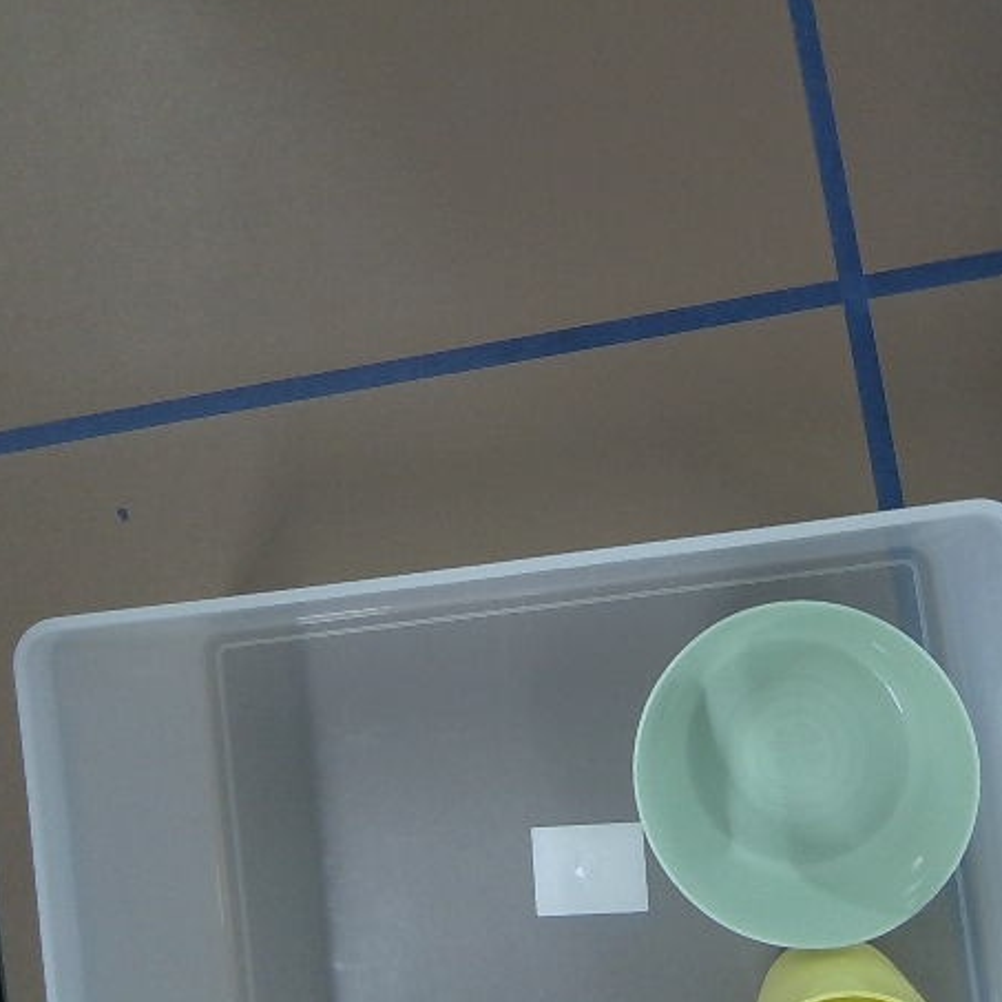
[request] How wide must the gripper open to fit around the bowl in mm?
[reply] Approximately 122 mm
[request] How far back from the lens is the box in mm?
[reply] Approximately 423 mm
